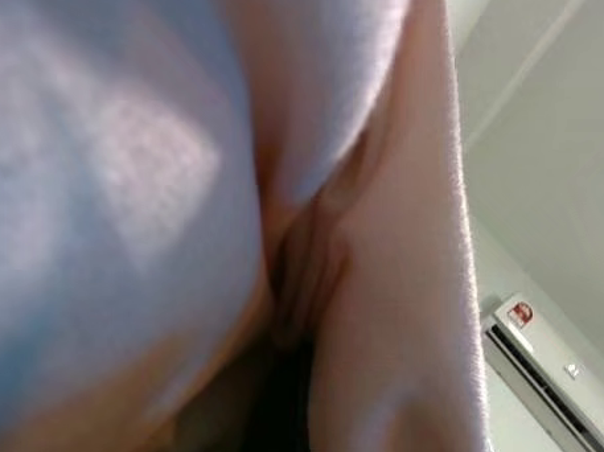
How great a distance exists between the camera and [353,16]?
0.065 m

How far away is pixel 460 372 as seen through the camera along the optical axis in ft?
0.204

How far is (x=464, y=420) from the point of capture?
0.198 feet

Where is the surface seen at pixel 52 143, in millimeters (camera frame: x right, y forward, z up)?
(-33, 72, 11)

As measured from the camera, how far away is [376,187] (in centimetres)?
7.2

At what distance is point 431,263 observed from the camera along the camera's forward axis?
0.068 meters

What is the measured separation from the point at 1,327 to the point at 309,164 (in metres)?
0.044

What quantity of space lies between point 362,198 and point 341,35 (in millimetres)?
21

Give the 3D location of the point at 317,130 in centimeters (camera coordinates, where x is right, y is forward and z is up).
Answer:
(0.2, 7.0, 1.2)

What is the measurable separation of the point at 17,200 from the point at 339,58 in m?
0.044

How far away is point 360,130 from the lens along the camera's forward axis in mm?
71

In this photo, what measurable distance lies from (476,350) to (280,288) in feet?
0.099

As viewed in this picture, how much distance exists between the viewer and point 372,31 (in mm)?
66

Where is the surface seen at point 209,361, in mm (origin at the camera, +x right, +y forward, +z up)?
(-13, 75, -19)

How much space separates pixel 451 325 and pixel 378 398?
13mm

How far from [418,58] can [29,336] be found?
0.061m

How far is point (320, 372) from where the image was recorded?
7.2 centimetres

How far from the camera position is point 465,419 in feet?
0.198
